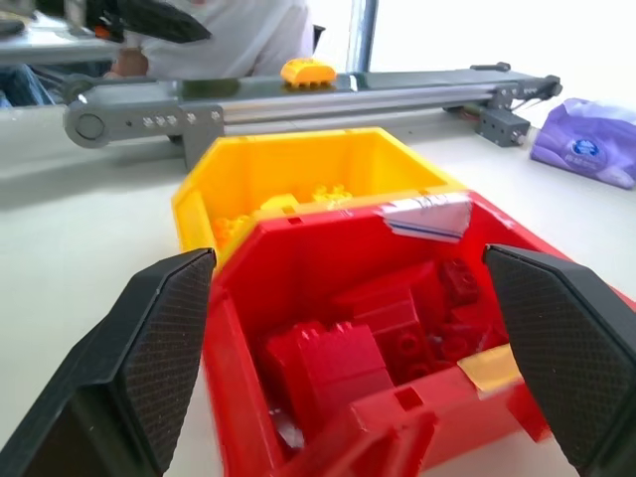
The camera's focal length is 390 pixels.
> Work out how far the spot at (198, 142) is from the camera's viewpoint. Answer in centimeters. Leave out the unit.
40.2
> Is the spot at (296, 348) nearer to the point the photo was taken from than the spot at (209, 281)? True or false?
false
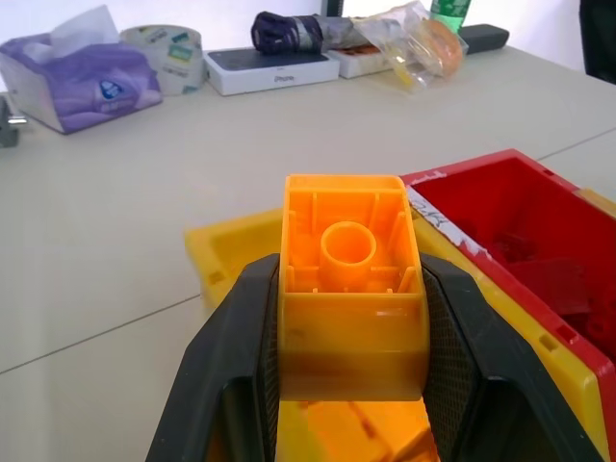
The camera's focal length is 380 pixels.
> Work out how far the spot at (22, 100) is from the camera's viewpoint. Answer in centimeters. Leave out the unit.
39.3
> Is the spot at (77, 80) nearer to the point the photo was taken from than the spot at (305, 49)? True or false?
true
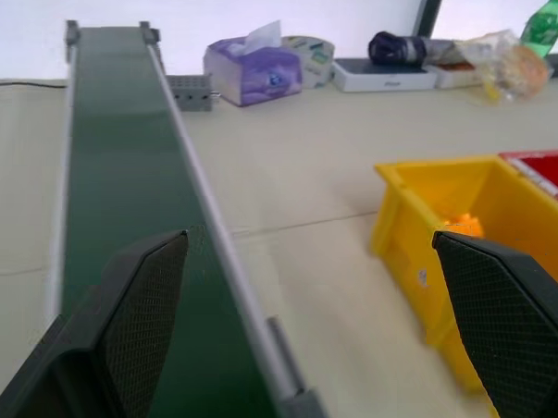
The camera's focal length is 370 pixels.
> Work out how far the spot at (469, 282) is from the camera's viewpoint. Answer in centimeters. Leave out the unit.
8.4
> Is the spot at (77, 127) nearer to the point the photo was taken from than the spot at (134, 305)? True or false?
false
